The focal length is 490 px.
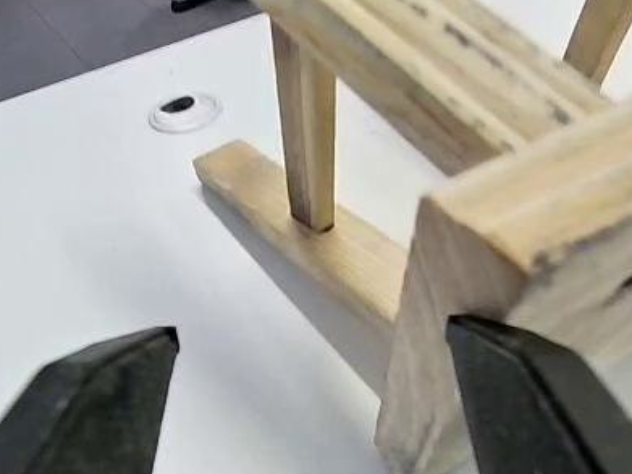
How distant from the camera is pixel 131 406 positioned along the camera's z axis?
0.246 feet

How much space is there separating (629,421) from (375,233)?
21.6cm

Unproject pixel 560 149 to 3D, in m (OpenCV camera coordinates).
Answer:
(0.045, -0.016, 0.099)

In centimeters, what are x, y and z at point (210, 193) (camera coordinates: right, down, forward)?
(-7.1, -2.9, 33.2)

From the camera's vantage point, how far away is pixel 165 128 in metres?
0.39

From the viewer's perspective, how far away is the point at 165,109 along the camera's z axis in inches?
16.09

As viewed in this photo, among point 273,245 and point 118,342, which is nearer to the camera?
point 118,342

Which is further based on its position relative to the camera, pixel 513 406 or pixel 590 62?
pixel 590 62

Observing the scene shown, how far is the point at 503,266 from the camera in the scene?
0.279ft

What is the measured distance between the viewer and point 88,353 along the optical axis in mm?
72

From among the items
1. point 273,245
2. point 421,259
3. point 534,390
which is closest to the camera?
point 534,390

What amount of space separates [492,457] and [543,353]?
0.062 feet

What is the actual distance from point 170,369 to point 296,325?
156 millimetres

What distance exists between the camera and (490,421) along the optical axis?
0.08m

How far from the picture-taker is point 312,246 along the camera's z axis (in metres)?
0.27

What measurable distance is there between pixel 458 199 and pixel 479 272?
1.3 cm

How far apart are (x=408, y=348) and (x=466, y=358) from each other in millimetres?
37

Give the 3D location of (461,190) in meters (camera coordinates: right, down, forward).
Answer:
(0.026, -0.008, 0.092)

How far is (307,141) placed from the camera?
0.24 m

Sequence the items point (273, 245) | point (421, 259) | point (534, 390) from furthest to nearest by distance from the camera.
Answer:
1. point (273, 245)
2. point (421, 259)
3. point (534, 390)

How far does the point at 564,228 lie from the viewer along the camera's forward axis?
3.43 inches

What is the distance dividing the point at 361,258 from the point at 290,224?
46mm

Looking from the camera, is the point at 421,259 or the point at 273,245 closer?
the point at 421,259
